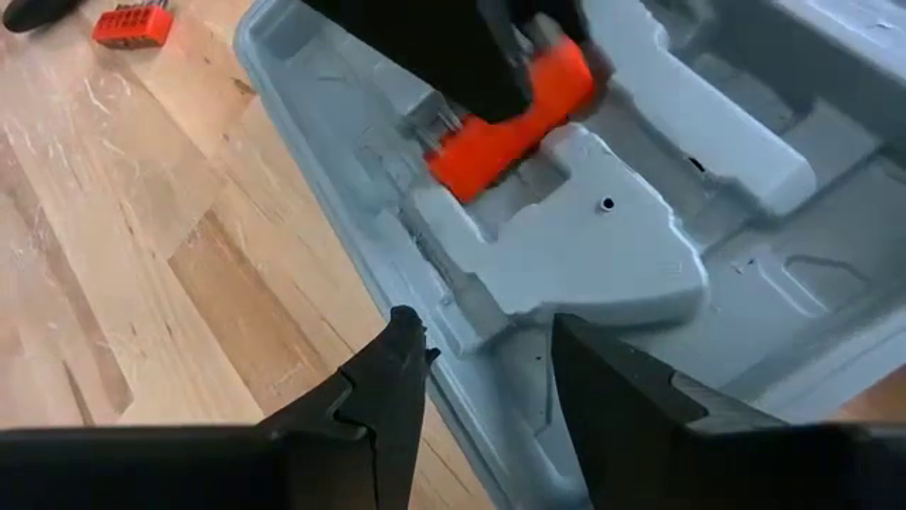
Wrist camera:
**Question:** If one arm comes in from the left edge of the photo and another from the right, which arm is nearer to the tool case at pixel <690, 224>, right or left?
**Answer:** right

**Question:** With col = int(2 * x / width), which index would the small orange bit holder at pixel <133, 27> get, column 1 or column 0?
**Answer:** column 0

**Question:** With col = int(2 * x / width), which index would the tool case at pixel <690, 224> get, column 0 or column 1?
**Answer:** column 1

